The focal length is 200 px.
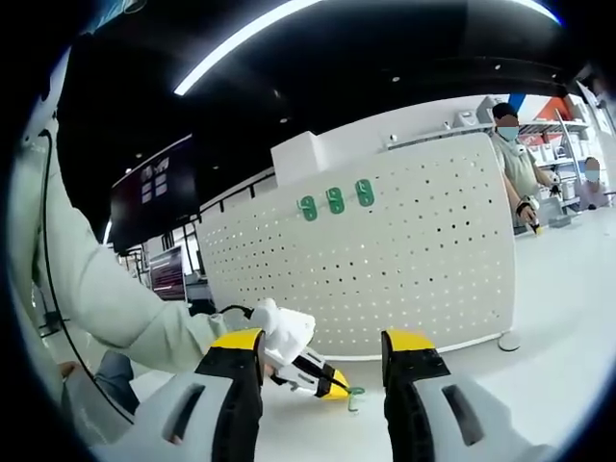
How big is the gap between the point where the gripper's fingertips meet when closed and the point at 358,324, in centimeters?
25.4

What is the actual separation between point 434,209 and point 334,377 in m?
0.301

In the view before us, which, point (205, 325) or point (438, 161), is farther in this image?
point (438, 161)

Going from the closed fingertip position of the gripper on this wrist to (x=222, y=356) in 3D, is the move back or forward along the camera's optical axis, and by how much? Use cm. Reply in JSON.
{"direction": "back", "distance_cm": 5.5}

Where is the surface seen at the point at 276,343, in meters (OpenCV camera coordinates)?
(-0.046, 0.120, 0.204)

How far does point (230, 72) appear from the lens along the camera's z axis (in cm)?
147.8

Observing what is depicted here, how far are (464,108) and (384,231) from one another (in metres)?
3.146

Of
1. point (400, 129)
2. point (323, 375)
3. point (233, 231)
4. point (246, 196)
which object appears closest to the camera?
point (323, 375)

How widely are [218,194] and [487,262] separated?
507.0 cm

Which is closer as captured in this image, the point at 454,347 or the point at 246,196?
the point at 454,347

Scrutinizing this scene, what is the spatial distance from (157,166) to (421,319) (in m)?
0.995

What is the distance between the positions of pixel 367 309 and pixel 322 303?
0.085 meters

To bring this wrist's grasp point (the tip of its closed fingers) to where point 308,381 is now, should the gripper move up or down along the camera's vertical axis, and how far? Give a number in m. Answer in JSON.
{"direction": "down", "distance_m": 0.142}

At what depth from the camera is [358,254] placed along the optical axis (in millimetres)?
335

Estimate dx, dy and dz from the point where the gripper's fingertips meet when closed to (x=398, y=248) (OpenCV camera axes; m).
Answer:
(0.118, -0.035, 0.180)

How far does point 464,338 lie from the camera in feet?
0.880

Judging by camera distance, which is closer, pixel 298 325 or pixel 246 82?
pixel 298 325

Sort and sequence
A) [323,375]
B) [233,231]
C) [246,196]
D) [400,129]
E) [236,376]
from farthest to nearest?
[246,196], [400,129], [233,231], [323,375], [236,376]

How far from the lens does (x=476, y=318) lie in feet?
0.846

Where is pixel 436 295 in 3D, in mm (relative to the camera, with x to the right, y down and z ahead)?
(197, 99, 288)

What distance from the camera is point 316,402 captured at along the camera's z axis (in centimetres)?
25.1

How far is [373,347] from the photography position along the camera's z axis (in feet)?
1.115

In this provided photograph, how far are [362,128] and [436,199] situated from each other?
2.836 metres

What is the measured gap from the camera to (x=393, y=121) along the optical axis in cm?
242.3

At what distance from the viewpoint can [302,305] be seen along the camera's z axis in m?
0.391

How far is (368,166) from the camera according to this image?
12.26 inches

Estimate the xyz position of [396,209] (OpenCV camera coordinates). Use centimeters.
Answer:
(12.2, -4.2, 30.2)
